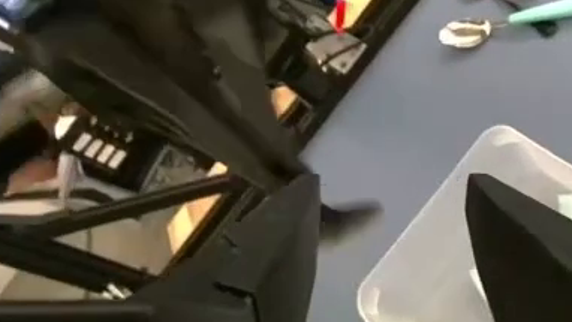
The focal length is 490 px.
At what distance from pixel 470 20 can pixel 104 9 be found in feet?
1.535

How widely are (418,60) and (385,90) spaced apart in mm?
56

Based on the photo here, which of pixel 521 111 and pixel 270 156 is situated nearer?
pixel 270 156

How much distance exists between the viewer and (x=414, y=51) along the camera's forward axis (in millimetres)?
587

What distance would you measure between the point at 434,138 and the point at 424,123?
0.028m

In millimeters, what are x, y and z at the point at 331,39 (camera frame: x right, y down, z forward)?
(65, -171, 673)

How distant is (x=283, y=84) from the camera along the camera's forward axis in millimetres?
645

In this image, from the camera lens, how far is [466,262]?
40.2 cm

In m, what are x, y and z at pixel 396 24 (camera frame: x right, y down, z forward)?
(0.151, -0.187, 0.641)

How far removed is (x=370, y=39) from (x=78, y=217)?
429 millimetres

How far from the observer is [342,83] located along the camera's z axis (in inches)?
25.88

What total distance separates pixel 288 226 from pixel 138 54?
90 millimetres

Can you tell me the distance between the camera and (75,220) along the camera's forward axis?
631 millimetres

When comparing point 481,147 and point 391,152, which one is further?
point 391,152

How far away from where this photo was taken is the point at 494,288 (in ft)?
0.292

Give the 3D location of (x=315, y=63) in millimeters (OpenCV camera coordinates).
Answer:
(41, -132, 649)

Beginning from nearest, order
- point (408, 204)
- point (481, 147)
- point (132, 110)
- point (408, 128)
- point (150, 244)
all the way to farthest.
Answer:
point (132, 110)
point (481, 147)
point (408, 204)
point (408, 128)
point (150, 244)

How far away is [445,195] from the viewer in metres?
0.373

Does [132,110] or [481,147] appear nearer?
[132,110]

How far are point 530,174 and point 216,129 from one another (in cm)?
33.1

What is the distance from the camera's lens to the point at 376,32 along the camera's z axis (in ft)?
2.108

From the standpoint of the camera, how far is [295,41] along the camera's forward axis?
621mm

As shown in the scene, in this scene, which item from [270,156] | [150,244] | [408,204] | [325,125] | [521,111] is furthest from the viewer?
[150,244]
